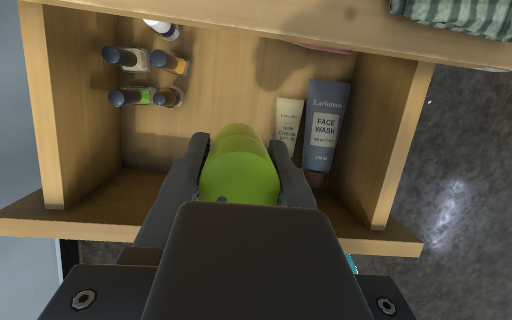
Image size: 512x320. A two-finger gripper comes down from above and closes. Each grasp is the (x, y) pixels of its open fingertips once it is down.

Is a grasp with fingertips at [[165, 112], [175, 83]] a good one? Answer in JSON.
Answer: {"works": true}

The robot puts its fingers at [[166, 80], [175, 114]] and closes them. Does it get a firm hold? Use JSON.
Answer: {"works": true}

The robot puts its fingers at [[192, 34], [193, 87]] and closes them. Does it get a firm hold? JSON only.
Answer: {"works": false, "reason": "misses"}

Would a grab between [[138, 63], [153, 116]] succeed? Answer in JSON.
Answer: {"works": false, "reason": "misses"}

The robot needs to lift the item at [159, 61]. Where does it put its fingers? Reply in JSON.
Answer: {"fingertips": [[164, 79], [176, 44]]}

